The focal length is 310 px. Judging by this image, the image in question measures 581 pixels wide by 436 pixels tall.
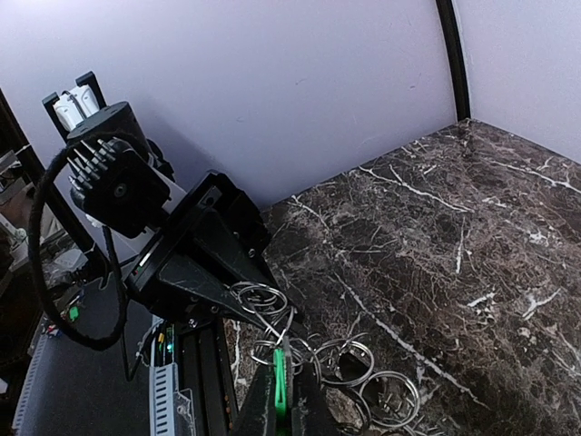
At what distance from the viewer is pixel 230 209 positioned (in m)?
0.206

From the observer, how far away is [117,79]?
50.5 centimetres

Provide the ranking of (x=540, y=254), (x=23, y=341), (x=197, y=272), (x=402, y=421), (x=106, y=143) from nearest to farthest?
(x=106, y=143) → (x=197, y=272) → (x=402, y=421) → (x=540, y=254) → (x=23, y=341)

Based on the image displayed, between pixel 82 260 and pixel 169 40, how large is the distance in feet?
1.959

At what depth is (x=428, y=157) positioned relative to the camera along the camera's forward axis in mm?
598

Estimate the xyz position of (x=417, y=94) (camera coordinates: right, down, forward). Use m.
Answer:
(0.338, -0.312, 0.686)

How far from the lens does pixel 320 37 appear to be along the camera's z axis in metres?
0.571

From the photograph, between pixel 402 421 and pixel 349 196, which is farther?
pixel 349 196

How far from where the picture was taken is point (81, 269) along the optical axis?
0.689 metres

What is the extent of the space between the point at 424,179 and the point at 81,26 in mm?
727

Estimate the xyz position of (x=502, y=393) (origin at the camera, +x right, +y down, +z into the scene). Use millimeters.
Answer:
(217, 172, 220)

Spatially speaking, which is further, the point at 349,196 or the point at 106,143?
the point at 349,196

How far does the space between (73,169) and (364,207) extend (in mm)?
491

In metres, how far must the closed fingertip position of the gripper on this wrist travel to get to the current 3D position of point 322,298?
0.330

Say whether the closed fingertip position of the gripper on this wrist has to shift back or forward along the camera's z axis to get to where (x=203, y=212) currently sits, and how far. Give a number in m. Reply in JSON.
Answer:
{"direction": "forward", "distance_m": 0.086}

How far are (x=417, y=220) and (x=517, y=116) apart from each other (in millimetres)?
410

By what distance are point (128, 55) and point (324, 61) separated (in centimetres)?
39.9

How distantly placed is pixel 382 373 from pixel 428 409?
66 mm

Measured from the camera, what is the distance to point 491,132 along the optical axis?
0.593 meters

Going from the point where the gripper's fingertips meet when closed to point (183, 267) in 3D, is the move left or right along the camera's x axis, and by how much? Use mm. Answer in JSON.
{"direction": "left", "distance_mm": 55}

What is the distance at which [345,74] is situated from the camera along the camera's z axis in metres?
0.623

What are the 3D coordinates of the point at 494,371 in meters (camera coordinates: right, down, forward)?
(0.218, 0.157, 0.242)

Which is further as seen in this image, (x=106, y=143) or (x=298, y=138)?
(x=298, y=138)

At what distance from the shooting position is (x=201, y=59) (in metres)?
0.535

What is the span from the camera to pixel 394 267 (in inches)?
16.16

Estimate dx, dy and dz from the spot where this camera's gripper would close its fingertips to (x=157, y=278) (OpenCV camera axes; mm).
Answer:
(-73, -17, 76)

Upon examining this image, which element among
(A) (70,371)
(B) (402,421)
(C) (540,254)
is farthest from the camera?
(A) (70,371)
